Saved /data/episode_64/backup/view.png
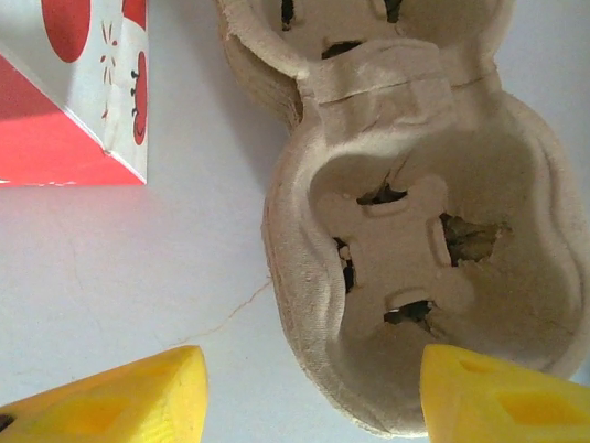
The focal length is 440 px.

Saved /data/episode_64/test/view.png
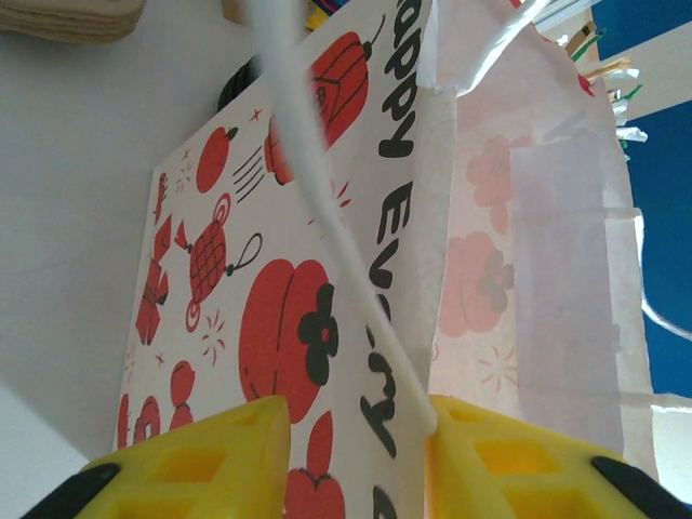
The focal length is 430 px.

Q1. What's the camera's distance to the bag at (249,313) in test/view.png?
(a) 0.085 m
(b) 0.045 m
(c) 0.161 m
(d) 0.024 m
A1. c

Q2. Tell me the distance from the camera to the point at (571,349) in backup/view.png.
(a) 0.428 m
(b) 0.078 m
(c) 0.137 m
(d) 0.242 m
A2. c

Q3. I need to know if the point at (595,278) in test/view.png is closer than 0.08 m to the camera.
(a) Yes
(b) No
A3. b

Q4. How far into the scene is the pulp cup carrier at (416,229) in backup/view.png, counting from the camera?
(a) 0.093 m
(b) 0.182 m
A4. b

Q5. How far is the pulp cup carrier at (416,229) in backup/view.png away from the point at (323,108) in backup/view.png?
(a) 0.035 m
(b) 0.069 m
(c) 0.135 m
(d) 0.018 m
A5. b

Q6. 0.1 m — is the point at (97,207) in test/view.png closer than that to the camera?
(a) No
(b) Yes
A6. a

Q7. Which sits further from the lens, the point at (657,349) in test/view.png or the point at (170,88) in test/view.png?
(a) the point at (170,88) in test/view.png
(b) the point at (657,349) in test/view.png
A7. b

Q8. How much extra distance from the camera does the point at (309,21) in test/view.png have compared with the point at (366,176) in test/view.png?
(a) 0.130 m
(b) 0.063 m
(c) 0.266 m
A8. c

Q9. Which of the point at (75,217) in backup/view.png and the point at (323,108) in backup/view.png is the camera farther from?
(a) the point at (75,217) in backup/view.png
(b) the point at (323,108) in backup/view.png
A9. a

